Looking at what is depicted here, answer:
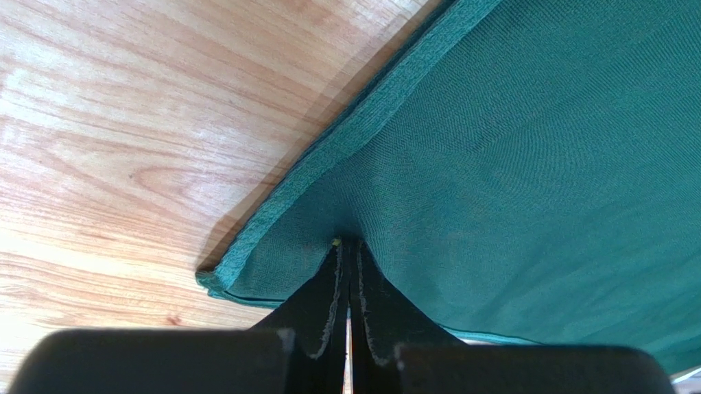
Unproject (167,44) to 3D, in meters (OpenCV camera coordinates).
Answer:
(-0.036, -0.030, 0.087)

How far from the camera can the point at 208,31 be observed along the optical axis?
0.283 ft

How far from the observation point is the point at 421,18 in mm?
92

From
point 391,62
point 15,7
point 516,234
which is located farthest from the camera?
point 516,234

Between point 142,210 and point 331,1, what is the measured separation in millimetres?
77

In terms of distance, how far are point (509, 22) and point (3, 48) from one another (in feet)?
0.331

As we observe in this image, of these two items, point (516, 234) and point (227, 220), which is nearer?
point (227, 220)

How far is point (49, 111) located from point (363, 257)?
0.267ft

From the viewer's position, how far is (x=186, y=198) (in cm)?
12.3

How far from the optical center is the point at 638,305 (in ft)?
0.844

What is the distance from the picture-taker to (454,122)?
0.384 ft

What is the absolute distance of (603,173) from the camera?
0.149 metres

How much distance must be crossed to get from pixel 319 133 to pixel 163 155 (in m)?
0.039

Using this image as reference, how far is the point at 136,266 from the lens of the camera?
0.470 feet

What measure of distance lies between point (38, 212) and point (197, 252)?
0.044 m

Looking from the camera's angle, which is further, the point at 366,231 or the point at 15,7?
the point at 366,231

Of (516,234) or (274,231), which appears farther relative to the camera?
(516,234)

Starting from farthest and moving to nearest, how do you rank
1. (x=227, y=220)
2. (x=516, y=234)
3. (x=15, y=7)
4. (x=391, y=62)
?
(x=516, y=234)
(x=227, y=220)
(x=391, y=62)
(x=15, y=7)

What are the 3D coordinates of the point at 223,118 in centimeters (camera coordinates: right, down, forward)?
(-3.0, -1.8, 10.4)

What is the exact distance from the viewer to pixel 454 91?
10.9 cm

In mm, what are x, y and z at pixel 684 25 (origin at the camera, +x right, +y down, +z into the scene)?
(81, -42, 107)

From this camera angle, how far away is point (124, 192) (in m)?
0.116

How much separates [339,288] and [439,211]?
5.9cm
